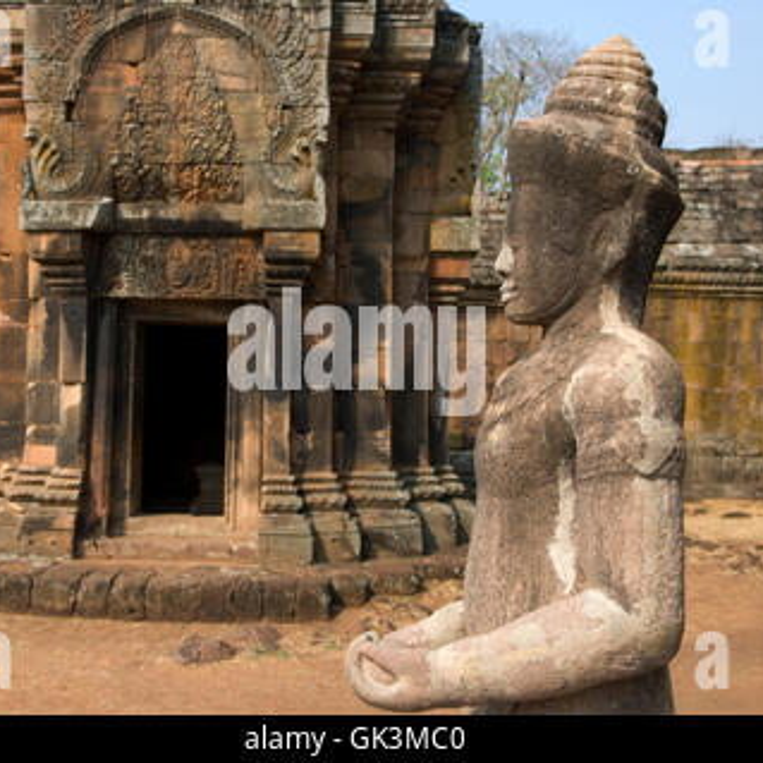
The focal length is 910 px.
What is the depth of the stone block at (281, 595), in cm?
650.0
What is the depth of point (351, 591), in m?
6.809
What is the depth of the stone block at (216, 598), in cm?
647.7
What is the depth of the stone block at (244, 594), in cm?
648.4
